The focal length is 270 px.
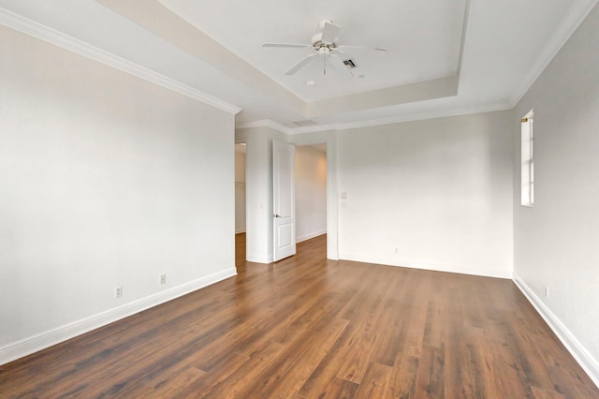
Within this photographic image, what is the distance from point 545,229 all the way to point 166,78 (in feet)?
14.6

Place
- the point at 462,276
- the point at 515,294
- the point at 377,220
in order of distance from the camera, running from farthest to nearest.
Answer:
the point at 377,220 → the point at 462,276 → the point at 515,294

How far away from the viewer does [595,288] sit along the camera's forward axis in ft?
6.20

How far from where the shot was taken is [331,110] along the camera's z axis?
15.1ft

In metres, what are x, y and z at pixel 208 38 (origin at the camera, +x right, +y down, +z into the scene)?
(-0.94, -1.66, 2.83)

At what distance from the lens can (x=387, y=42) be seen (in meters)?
2.92

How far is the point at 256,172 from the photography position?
530 centimetres

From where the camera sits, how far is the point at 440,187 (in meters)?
4.59

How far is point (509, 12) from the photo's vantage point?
2105mm

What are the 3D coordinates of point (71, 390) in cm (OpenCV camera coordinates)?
(-153, 128, 184)

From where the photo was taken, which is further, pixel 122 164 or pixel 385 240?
pixel 385 240

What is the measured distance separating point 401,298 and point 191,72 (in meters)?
3.68

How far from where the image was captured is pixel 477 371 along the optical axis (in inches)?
79.5

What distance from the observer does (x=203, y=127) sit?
3844 millimetres

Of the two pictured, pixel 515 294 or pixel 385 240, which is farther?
pixel 385 240

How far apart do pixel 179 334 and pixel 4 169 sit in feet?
6.37

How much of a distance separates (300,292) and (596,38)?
355cm

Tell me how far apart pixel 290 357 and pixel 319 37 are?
9.30 feet

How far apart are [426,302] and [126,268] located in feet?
11.3

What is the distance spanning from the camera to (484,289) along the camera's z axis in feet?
12.1

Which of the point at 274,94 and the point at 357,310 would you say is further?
the point at 274,94

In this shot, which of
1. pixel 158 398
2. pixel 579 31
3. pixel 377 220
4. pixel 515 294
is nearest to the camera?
pixel 158 398

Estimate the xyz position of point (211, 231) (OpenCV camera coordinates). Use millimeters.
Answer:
(-1283, 468, 3973)
